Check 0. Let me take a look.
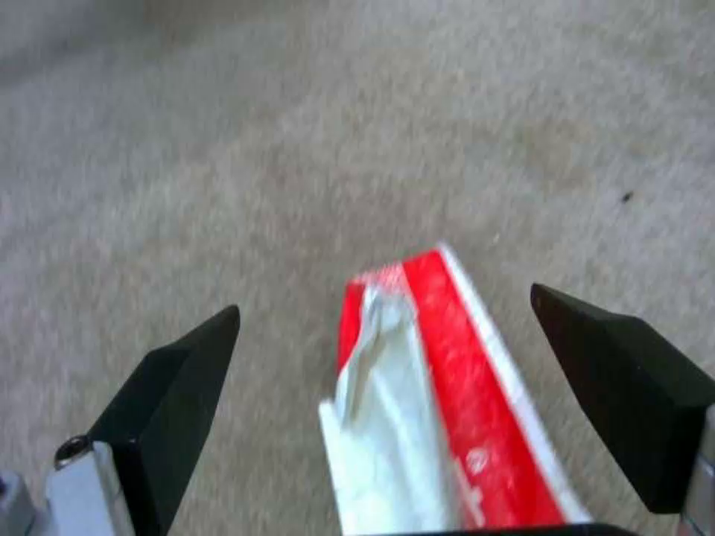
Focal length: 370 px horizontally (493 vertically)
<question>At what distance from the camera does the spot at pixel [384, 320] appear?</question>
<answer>Approx. 16.4cm.</answer>
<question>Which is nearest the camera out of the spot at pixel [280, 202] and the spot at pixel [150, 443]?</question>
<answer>The spot at pixel [150, 443].</answer>
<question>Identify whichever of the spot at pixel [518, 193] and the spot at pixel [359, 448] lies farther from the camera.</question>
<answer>The spot at pixel [518, 193].</answer>
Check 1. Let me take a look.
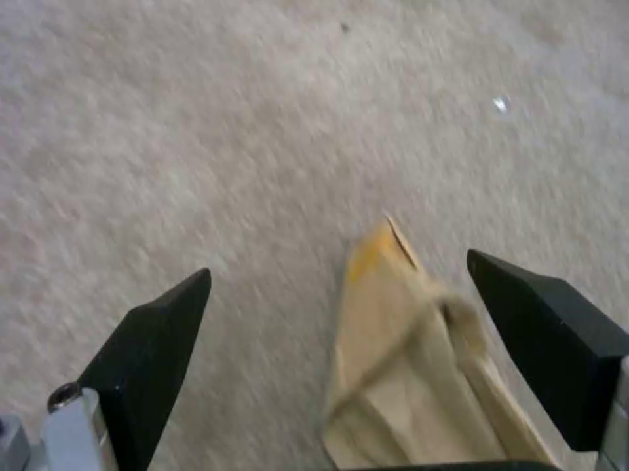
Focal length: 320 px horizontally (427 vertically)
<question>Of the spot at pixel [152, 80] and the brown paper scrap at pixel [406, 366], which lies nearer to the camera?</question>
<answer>The brown paper scrap at pixel [406, 366].</answer>
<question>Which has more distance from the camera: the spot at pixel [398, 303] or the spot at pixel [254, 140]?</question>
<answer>The spot at pixel [254, 140].</answer>
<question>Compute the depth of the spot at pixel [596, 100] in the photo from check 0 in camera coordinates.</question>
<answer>Approx. 27.1cm.</answer>
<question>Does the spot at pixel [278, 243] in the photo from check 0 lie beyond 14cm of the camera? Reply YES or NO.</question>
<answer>YES.</answer>
